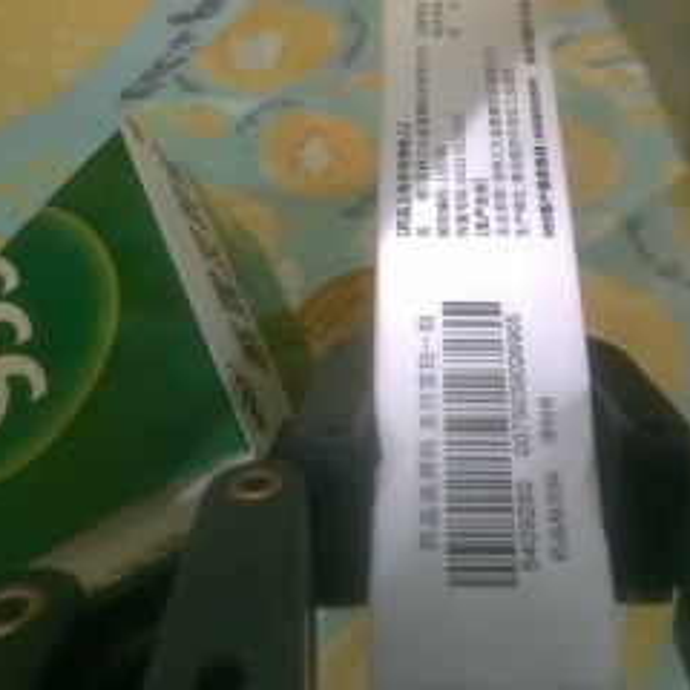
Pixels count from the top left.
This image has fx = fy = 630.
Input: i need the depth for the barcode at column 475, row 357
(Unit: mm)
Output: around 81mm
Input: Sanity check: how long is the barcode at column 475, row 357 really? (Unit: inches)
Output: around 1.4in
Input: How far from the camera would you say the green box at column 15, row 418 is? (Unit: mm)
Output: around 108mm
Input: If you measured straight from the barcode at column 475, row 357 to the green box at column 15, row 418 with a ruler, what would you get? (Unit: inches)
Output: around 3.2in
